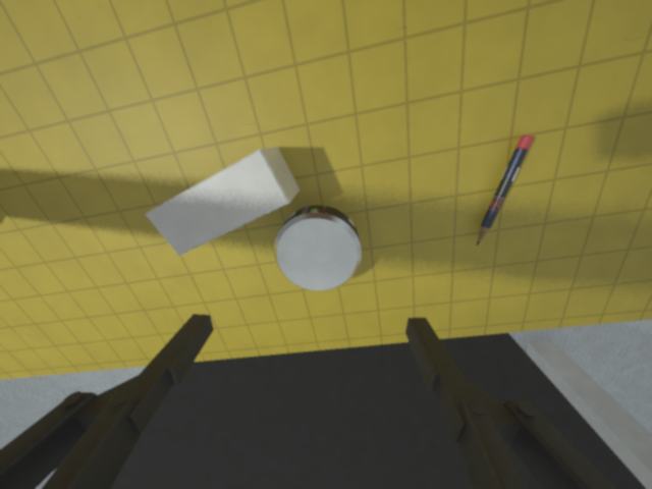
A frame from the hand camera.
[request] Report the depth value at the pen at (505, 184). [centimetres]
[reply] ~20.7 cm
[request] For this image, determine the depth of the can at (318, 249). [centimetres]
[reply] ~21.4 cm
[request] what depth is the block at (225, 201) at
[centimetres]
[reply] ~18.0 cm
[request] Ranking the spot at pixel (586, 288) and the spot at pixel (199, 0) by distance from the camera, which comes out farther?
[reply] the spot at pixel (586, 288)
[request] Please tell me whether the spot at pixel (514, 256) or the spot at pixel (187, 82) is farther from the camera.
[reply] the spot at pixel (514, 256)
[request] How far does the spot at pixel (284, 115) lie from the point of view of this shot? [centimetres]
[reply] ~20.0 cm
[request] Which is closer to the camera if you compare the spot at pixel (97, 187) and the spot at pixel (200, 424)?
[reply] the spot at pixel (97, 187)
